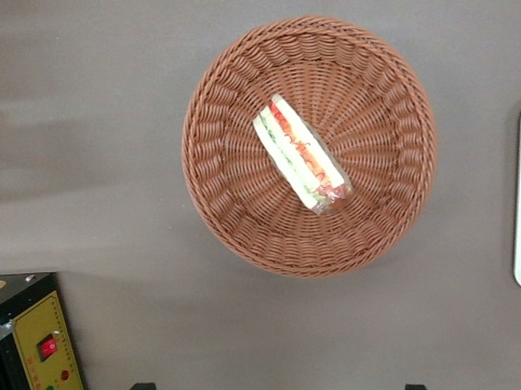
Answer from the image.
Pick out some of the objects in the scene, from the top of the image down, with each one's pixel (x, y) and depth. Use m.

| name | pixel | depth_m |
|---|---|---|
| brown wicker basket | [374, 115] | 0.507 |
| wrapped sandwich | [304, 161] | 0.438 |

